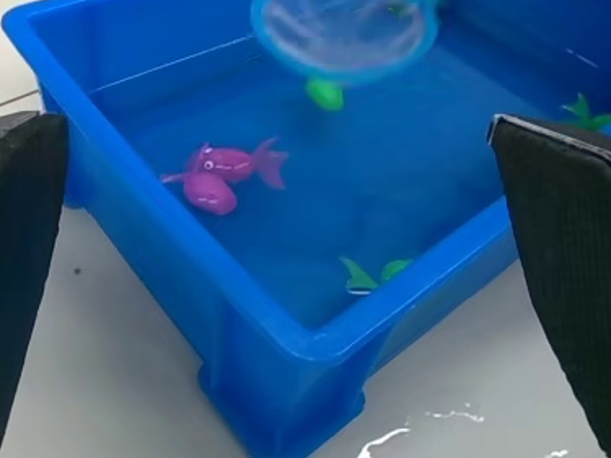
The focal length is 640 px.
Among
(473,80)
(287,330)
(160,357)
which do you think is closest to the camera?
(287,330)

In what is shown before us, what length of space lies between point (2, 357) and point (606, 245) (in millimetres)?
68

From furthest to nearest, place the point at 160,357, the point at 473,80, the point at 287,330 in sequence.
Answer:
the point at 473,80
the point at 160,357
the point at 287,330

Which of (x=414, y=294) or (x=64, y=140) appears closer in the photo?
(x=64, y=140)

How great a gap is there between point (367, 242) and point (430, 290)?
8.3 cm

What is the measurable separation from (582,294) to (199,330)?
0.534ft

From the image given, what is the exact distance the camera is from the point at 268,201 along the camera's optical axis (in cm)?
27.2

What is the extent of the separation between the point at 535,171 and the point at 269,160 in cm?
20.5

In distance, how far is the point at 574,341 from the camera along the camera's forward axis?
0.265 feet

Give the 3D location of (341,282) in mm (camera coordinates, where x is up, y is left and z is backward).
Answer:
(-20, -13, -255)

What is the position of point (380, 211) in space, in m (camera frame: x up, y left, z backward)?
(0.009, -0.031, -0.279)

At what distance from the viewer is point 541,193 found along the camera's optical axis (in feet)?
0.287

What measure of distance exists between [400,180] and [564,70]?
0.144 metres

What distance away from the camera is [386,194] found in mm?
285

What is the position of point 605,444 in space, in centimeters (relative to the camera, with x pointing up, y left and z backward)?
(-2.4, -3.3, -7.7)

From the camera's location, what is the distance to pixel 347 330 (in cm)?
17.1

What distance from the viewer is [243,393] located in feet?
0.681

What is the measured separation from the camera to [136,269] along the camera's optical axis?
0.820 ft

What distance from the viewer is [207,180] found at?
0.267m

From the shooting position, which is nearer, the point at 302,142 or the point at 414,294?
the point at 414,294

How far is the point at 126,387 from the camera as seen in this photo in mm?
225

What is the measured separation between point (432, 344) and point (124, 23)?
0.604 feet

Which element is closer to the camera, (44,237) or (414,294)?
(44,237)
